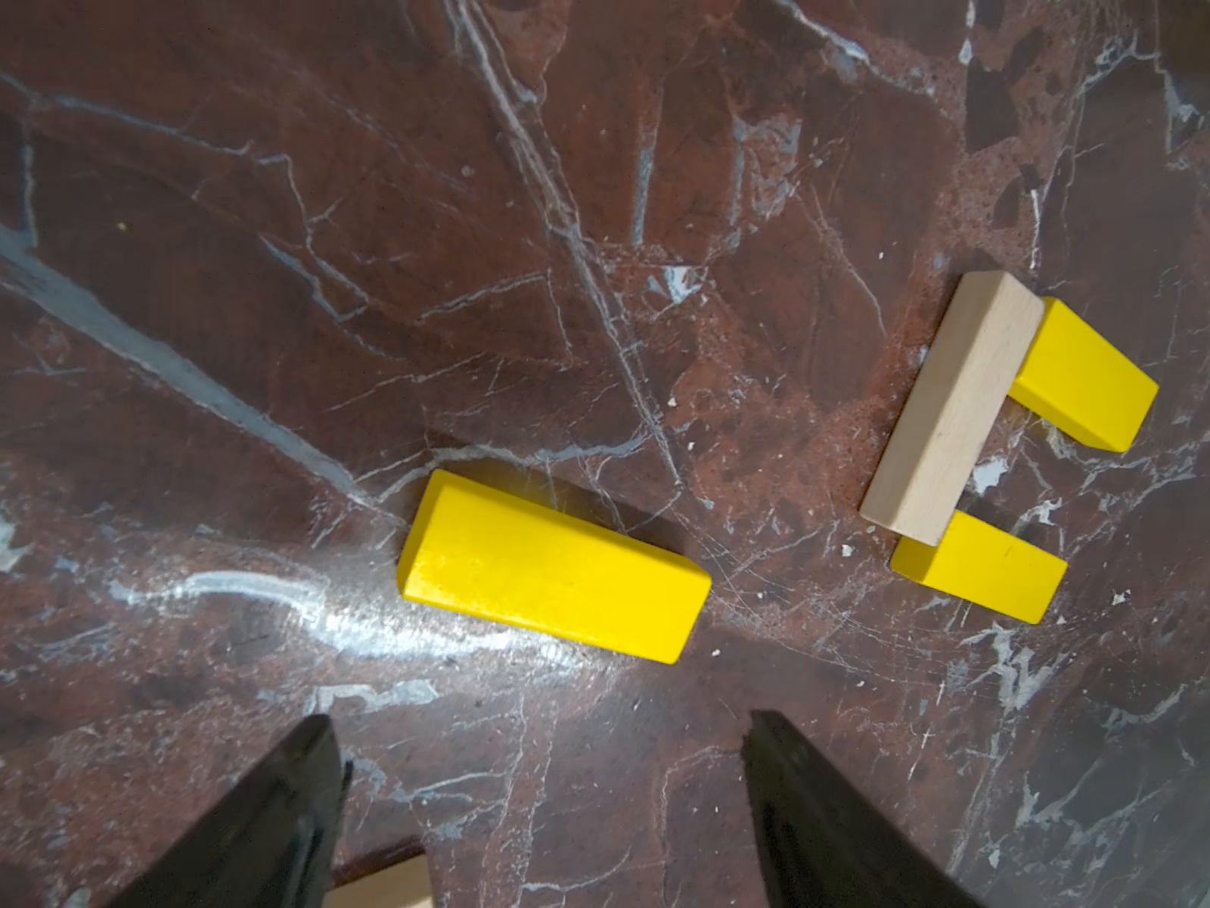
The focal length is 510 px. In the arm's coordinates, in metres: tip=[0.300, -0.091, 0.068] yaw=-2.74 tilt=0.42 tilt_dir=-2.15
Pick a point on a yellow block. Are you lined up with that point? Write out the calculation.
Yellow block: at (502, 559)
Going straight down, the gripper lands at: (486, 617)
Offset right in the image ≈ 0.004 m
Offset up in the image ≈ 0.015 m
Image right, in the arm's axes = (cos(yaw), sin(yaw)) = (cos(-2.74), sin(-2.74)) = (-0.920, -0.391)
Image up, in the arm's axes = (-sin(yaw), cos(yaw)) = (0.391, -0.920)
Move = offset right × image right + offset up × image up = 0.004 × (-0.920, -0.391) + 0.015 × (0.391, -0.920) = (0.002, -0.015) m
New position = tip + move = (0.300, -0.091) + (0.002, -0.015) = (0.302, -0.106) m
Length of the move = √(0.002² + (-0.015)²) = 0.015 m
Lined up (within 0.02 m)? 0.015 < 0.02, so yes
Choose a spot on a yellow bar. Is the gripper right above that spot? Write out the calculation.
Yellow bar: at (981, 565)
Going straight down, the gripper lands at: (486, 617)
Offset right in the image ≈ 0.202 m
Offset up in the image ≈ -0.018 m, ignoring height (the point only appears above the landing spot because of the viewpoint)
Image right, in the arm's axes = (cos(yaw), sin(yaw)) = (cos(-2.74), sin(-2.74)) = (-0.920, -0.391)
Image up, in the arm's axes = (-sin(yaw), cos(yaw)) = (0.391, -0.920)
Move = offset right × image right + offset up × image up = 0.202 × (-0.920, -0.391) + (-0.018) × (0.391, -0.920) = (-0.193, -0.062) m
New position = tip + move = (0.300, -0.091) + (-0.193, -0.062) = (0.107, -0.153) m
Length of the move = √((-0.193)² + (-0.062)²) = 0.203 m
Lined up (within 0.02 m)? 0.203 ≥ 0.02, so no
